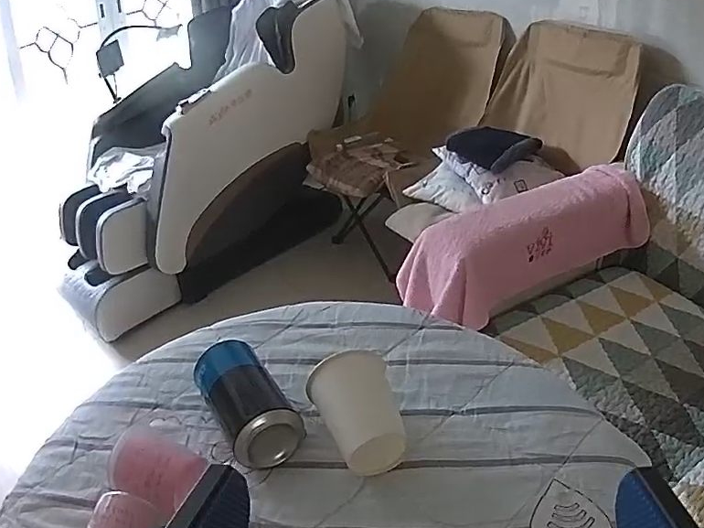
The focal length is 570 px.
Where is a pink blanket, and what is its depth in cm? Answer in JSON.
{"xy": [477, 260], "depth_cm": 106.2}
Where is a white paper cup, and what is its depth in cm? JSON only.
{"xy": [350, 393], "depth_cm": 45.2}
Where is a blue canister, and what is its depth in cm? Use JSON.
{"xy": [264, 429], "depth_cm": 43.4}
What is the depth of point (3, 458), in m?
1.354
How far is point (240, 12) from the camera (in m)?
1.985
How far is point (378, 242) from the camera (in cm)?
209.4
